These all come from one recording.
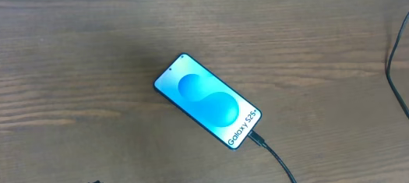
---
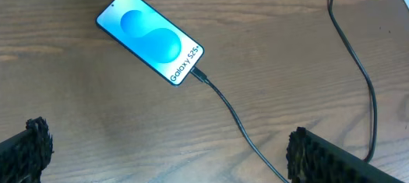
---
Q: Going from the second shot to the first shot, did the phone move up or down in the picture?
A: Down.
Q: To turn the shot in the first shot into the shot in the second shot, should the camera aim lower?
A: Yes.
